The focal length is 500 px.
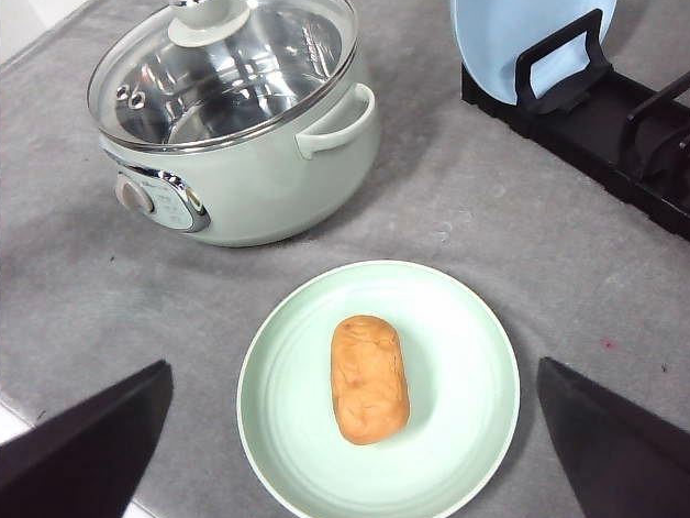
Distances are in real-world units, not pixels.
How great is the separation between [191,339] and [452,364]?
221 mm

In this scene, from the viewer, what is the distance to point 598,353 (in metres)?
0.357

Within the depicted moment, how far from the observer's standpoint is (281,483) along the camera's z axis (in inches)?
13.60

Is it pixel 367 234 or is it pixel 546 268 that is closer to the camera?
pixel 546 268

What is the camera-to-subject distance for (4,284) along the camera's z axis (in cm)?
51.4

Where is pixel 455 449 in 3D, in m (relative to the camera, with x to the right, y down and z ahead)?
(0.074, 0.127, 0.333)

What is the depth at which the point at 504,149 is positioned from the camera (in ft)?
1.608

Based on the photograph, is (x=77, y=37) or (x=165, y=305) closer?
(x=165, y=305)

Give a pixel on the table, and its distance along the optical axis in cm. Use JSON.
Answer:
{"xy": [93, 291], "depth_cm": 48.5}

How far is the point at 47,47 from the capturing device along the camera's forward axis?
80.3cm

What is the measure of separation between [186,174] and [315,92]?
11.9 cm

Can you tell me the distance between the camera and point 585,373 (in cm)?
35.1

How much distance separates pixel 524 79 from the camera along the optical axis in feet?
1.526

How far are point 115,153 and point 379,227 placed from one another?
0.764 feet

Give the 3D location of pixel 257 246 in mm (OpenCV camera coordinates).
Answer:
(-84, -12, 479)

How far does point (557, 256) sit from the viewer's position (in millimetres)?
409

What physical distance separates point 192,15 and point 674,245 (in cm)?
42.4

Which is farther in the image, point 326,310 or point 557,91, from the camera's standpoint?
point 557,91
